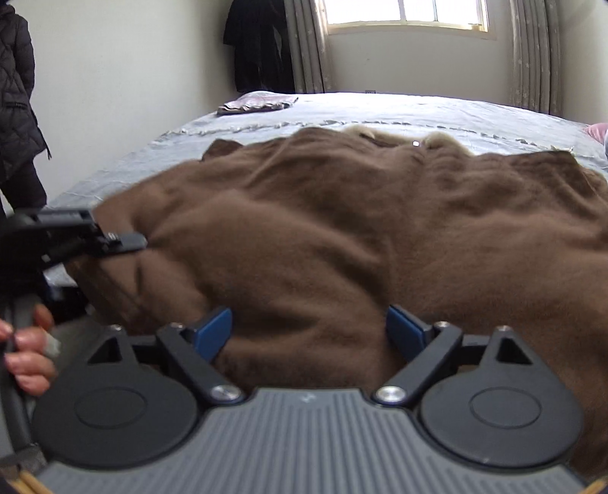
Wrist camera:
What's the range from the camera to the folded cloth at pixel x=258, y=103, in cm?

104.1 cm

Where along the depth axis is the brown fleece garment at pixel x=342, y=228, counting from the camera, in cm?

21.4 cm

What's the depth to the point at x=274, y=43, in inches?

68.8 in

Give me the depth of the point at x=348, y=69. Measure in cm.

195.2 cm

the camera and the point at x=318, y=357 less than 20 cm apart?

yes

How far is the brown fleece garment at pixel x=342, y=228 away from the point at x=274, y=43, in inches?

86.1 in

